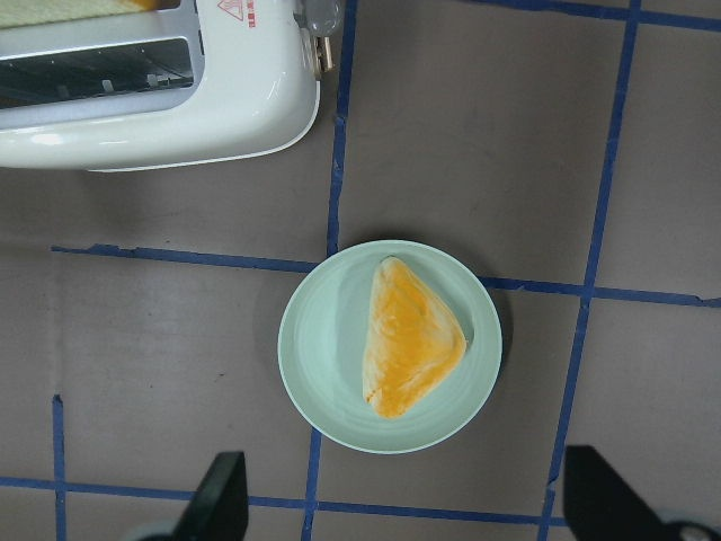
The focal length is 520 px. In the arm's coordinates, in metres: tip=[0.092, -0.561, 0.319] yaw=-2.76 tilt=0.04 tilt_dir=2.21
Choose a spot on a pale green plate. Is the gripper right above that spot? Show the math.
Pale green plate: at (326, 383)
Spot straight below the gripper: (374, 294)
Error right in the image ≈ -0.046 m
Error up in the image ≈ -0.089 m
Image right, in the arm's axes = (cos(yaw), sin(yaw)) = (cos(-2.76), sin(-2.76)) = (-0.928, -0.372)
Image up, in the arm's axes = (-sin(yaw), cos(yaw)) = (0.372, -0.928)
Move = error right × image right + error up × image up = -0.046 × (-0.928, -0.372) + (-0.089) × (0.372, -0.928) = (0.010, 0.100) m
Target = tip + move = (0.092, -0.561) + (0.010, 0.100) = (0.102, -0.461) m
Distance to move = √(0.010² + 0.100²) = 0.100 m
Lined up (within 0.02 m)? 0.100 ≥ 0.02, so no
